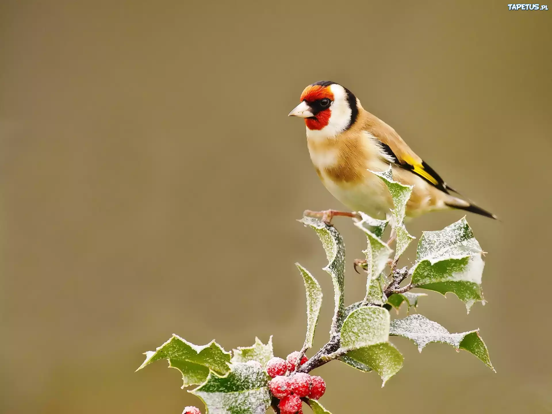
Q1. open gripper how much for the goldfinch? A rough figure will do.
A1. Around 6 cm.

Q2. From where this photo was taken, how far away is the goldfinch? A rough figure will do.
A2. Around 39 cm.

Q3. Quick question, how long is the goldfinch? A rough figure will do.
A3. Around 12 cm.

